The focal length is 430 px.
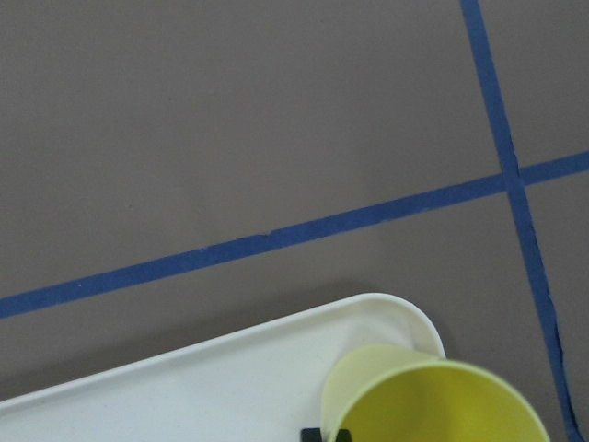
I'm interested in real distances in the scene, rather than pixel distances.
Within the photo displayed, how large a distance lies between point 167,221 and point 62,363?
0.087m

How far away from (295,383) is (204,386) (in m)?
0.045

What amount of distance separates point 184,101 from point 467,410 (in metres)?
0.211

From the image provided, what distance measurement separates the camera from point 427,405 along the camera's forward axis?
21.7cm

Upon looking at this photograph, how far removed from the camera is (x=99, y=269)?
21.4cm

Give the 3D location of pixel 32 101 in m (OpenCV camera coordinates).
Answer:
(-0.131, -0.061, 0.214)

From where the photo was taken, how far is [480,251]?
22.4 centimetres

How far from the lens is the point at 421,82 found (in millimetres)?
225

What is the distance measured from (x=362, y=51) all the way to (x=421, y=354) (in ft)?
0.518

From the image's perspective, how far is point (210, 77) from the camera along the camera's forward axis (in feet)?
0.718

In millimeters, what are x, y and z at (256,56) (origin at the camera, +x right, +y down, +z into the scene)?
(-20, -86, 220)

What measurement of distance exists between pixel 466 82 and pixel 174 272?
0.181m

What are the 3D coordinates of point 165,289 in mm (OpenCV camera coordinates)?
(-65, 33, 215)

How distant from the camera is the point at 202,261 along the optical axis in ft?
0.711

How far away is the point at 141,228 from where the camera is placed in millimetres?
215

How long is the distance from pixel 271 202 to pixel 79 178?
97 mm

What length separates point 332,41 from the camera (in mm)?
223

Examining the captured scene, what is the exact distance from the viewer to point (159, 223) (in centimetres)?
21.6
